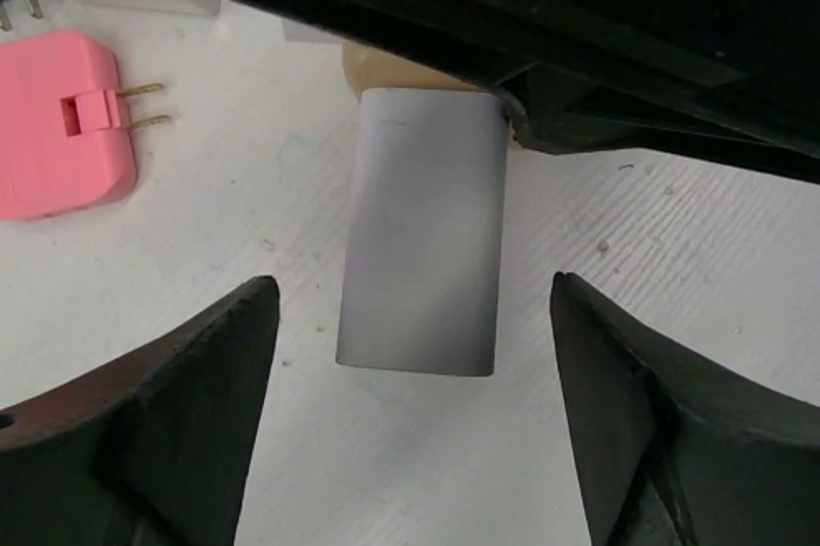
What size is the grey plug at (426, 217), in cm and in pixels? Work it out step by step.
Real size ≈ 5.3 cm
Opposite edges: (414, 370), (437, 92)
Size in the image = √((437 − 414)² + (370 − 92)²) = 279 px
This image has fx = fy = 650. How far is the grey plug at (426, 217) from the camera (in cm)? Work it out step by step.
Distance from the camera = focal length × real size ÷ size in the image = 650 × 5.3 ÷ 279 = 12.3 cm
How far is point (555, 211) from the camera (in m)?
0.24
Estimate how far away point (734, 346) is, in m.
0.23
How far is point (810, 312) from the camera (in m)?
0.23
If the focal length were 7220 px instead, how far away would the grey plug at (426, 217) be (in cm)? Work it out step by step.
Distance from the camera = focal length × real size ÷ size in the image = 7220 × 5.3 ÷ 279 = 137.2 cm
